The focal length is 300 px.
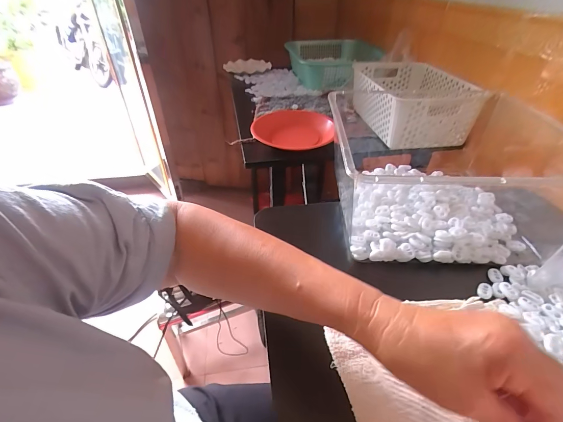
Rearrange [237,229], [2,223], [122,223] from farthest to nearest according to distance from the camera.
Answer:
[237,229], [122,223], [2,223]

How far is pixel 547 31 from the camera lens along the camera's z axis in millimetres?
508

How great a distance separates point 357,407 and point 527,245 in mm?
332

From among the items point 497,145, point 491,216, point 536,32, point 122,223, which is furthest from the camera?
point 497,145

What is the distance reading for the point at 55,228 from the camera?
0.208 metres

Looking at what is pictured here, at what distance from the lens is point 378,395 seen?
0.880ft

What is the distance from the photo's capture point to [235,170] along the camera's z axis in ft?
6.130

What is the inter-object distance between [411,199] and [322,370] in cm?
28.5

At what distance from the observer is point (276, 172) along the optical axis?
0.649 metres

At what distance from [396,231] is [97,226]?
356mm

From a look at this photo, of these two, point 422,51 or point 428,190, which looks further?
point 422,51

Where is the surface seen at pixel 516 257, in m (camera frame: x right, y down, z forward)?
(0.315, 0.062, 0.407)

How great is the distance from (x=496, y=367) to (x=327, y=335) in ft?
0.540

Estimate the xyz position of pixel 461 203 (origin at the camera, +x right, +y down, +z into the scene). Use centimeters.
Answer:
(28.3, -1.2, 47.6)

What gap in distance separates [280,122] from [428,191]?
40.3 cm

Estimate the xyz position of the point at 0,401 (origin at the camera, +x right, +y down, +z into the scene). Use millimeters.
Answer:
(-129, 88, 139)

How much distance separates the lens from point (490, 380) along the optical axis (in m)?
0.178

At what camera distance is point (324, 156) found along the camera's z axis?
64.3 centimetres

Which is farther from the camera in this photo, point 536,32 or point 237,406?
point 536,32

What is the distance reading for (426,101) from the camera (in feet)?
1.905

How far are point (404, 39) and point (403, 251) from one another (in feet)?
2.351

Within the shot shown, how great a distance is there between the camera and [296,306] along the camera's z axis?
26.0 centimetres

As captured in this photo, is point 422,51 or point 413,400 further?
point 422,51
